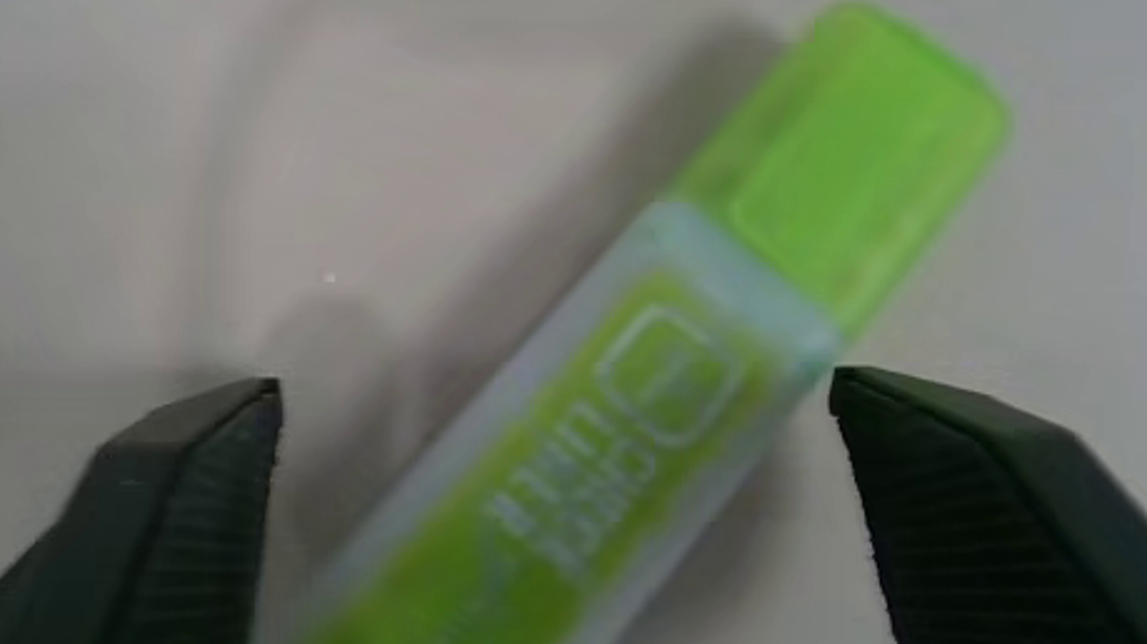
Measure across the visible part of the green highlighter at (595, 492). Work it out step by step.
Real size ≈ 2.5 cm
Edges: (477, 400), (679, 559)
Size in pixels = sqrt((679 - 477)^2 + (559 - 400)^2) = 257 px
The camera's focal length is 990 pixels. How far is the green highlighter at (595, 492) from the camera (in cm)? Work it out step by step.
Distance = focal length * real size / size in pixels = 990 * 2.5 / 257 = 9.6 cm
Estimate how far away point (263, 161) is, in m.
0.116
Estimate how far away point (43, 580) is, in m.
0.063
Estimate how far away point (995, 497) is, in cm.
7.3
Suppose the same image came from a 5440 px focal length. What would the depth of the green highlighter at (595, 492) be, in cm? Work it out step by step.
Distance = focal length * real size / size in pixels = 5440 * 2.5 / 257 = 52.9 cm
